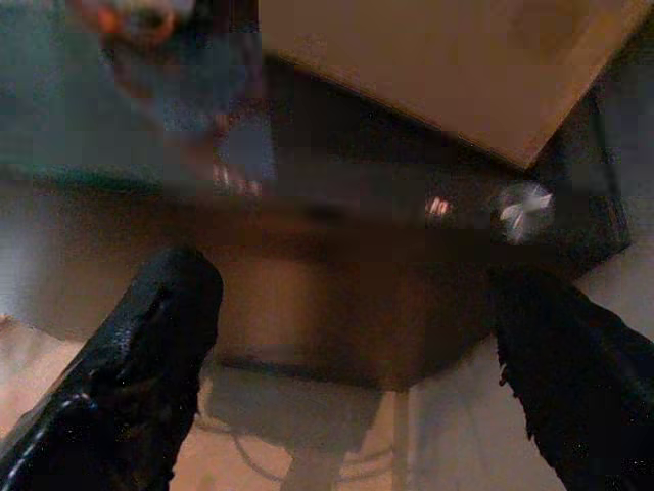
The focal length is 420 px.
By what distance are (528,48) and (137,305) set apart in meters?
0.188

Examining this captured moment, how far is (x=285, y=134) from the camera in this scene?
9.45 inches

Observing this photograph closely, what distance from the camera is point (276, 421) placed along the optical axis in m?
0.716

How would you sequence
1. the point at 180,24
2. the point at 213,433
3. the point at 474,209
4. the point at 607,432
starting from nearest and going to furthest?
the point at 607,432
the point at 474,209
the point at 180,24
the point at 213,433

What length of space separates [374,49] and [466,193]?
93mm

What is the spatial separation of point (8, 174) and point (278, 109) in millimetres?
163

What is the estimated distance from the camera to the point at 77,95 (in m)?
0.256

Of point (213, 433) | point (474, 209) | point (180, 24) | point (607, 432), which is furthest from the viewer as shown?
point (213, 433)

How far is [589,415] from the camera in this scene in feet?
0.221

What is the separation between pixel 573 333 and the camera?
7.2 centimetres

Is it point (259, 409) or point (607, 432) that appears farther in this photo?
point (259, 409)

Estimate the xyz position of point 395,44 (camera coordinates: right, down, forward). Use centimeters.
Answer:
(3.6, -10.2, 21.3)

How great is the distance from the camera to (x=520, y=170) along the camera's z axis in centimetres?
23.1

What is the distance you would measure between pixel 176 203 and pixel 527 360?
20.2 centimetres

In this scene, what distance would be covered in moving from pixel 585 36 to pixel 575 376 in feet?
0.500

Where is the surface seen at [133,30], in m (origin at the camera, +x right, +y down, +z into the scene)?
(-0.131, -0.144, 0.278)

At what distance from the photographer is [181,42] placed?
0.273 m

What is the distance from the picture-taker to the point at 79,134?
0.799ft

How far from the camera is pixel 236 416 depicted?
71.9 centimetres

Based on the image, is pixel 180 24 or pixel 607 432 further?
pixel 180 24

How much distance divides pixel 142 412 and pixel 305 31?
23.5cm

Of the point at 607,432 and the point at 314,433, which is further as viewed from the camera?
the point at 314,433

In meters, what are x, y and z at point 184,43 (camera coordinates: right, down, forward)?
(-0.094, -0.132, 0.272)
